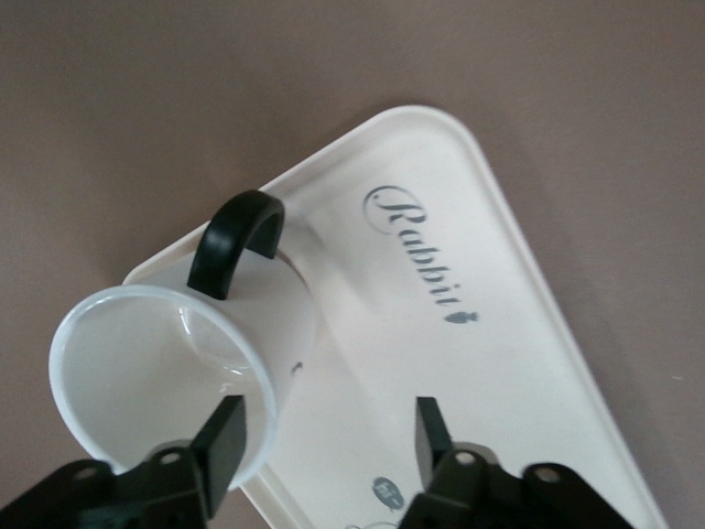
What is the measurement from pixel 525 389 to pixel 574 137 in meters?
0.134

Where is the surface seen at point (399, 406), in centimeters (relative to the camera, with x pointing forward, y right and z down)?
(25.1, 2.6, 8.1)

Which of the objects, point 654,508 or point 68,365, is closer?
point 68,365

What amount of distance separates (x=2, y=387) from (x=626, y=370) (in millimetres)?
397

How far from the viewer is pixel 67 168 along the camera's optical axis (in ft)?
0.779

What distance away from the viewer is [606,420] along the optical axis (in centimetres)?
23.3

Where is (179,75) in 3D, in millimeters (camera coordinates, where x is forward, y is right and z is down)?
(214, -89, -98)

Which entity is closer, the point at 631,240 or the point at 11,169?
the point at 631,240

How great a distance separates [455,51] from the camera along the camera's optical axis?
0.193 meters

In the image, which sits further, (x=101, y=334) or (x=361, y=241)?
(x=361, y=241)

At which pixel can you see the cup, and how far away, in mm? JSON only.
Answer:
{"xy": [183, 363], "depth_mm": 239}

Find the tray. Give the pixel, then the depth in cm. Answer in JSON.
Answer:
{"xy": [484, 330], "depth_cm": 22.9}

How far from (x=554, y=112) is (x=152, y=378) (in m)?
0.233

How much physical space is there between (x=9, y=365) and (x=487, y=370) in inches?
12.31

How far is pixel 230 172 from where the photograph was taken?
22.5 cm

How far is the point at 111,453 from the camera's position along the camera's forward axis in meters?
0.185

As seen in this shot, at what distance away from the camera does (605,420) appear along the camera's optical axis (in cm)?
23.3

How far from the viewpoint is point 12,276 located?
26.5 centimetres

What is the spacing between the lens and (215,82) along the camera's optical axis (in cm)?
21.2
